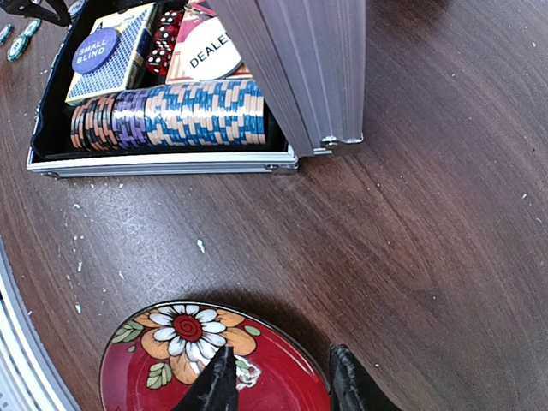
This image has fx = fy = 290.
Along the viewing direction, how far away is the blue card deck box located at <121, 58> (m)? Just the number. 0.177
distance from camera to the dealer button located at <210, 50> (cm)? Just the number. 16.1
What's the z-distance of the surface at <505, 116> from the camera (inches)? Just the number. 6.8
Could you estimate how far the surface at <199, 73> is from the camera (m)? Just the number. 0.162
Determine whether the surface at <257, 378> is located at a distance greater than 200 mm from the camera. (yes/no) no
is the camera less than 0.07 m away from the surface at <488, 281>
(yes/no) no
